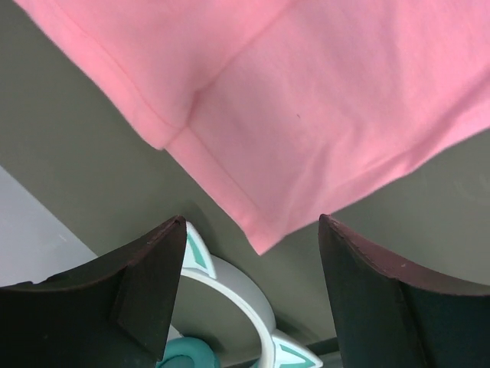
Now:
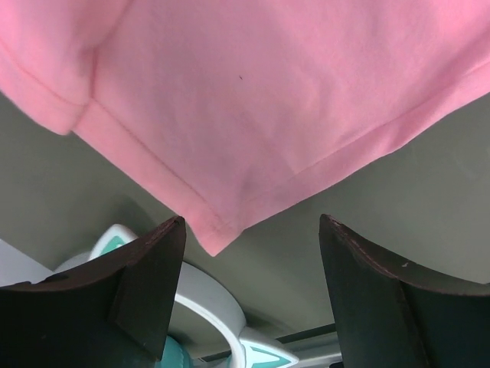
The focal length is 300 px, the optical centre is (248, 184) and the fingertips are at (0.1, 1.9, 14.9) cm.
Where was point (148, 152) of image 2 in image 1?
[220, 167]
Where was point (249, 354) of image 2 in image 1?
[279, 353]
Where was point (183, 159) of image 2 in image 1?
[246, 173]
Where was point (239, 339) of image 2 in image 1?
[271, 336]
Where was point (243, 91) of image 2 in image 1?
[299, 126]
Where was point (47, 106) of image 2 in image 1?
[154, 128]
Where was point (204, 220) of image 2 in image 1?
[255, 224]
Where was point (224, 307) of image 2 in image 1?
[262, 306]
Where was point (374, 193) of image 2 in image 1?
[392, 208]
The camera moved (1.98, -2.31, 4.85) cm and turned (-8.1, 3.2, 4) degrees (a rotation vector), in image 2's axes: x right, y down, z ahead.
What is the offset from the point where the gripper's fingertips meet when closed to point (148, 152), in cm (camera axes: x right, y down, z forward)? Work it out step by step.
Match in image 1: (220, 167)
Lens distortion: small
Corrected for the turn = (220, 167) rotated by (8.1, -3.2, -4) degrees = (200, 126)
Parallax in x = 200 - 148 = 52 px
Pixels from centre = 200 - 248 = -48 px
Depth = (focal length * move right - pixels from centre * move ahead) / parallax = (300 * 1.98 - (-48) * 4.85) / 52 = (594 - (-232.8)) / 52 = 826.8 / 52 = 15.9 cm
Right of the camera = (x - centre x) * depth / focal length = (148 - 248) * 15.9 / 300 = -5.3 cm
Down from the camera = (y - centre y) * depth / focal length = (152 - 184) * 15.9 / 300 = -1.7 cm
From the fingertips = (right, down, depth) - fingertips = (-5.3, -1.7, 15.9) - (0.1, 1.9, 14.9) = (-5.4, -3.6, 1.0) cm
Would the fingertips close on that exact spot? no
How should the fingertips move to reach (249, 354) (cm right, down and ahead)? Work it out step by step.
Match in image 1: (279, 353)
Lens distortion: small
Corrected for the turn = (279, 353) rotated by (8.1, -3.2, -4) degrees = (270, 299)
Parallax in y = 299 - 354 = -55 px
Pixels from centre = 299 - 184 = 115 px
Depth = (focal length * move down - pixels from centre * move ahead) / parallax = (300 * (-2.31) - 115 * 4.85) / (-55) = (-693 - 557.75) / (-55) = -1250.75 / (-55) = 22.7 cm
Right of the camera = (x - centre x) * depth / focal length = (249 - 248) * 22.7 / 300 = 0.1 cm
Down from the camera = (y - centre y) * depth / focal length = (354 - 184) * 22.7 / 300 = 12.9 cm
From the fingertips = (right, down, depth) - fingertips = (0.1, 12.9, 22.7) - (0.1, 1.9, 14.9) = (0.0, 11.0, 7.8) cm
Would the fingertips close on that exact spot? no
